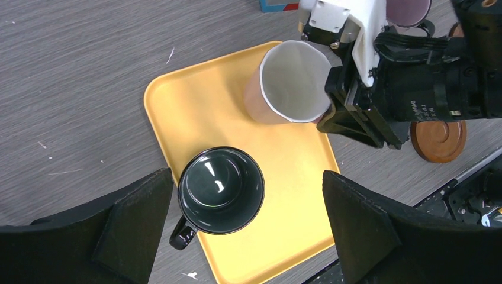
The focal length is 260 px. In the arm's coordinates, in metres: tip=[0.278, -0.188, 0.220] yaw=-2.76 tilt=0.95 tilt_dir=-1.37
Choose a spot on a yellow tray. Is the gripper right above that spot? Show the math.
Yellow tray: at (201, 120)
Where the gripper would land: (213, 165)
Gap right in the image ~ -0.015 m
Gap up in the image ~ 0.060 m
Image right, in the arm's axes = (cos(yaw), sin(yaw)) = (cos(-2.76), sin(-2.76)) = (-0.928, -0.372)
Image up, in the arm's axes = (-sin(yaw), cos(yaw)) = (0.372, -0.928)
Move = gap right * image right + gap up * image up = -0.015 * (-0.928, -0.372) + 0.060 * (0.372, -0.928) = (0.036, -0.050) m
Target = tip + move = (0.278, -0.188) + (0.036, -0.050) = (0.314, -0.238) m
Distance to move = sqrt(0.036**2 + (-0.050)**2) = 0.062 m
Lined up (within 0.02 m)? 0.062 >= 0.02, so no
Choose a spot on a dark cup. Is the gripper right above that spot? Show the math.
Dark cup: at (222, 183)
Where the gripper would land: (213, 165)
Gap right in the image ~ 0.014 m
Gap up in the image ~ -0.023 m
Image right, in the arm's axes = (cos(yaw), sin(yaw)) = (cos(-2.76), sin(-2.76)) = (-0.928, -0.372)
Image up, in the arm's axes = (-sin(yaw), cos(yaw)) = (0.372, -0.928)
Move = gap right * image right + gap up * image up = 0.014 * (-0.928, -0.372) + (-0.023) * (0.372, -0.928) = (-0.022, 0.016) m
Target = tip + move = (0.278, -0.188) + (-0.022, 0.016) = (0.256, -0.172) m
Distance to move = sqrt((-0.022)**2 + 0.016**2) = 0.027 m
Lined up (within 0.02 m)? 0.027 >= 0.02, so no
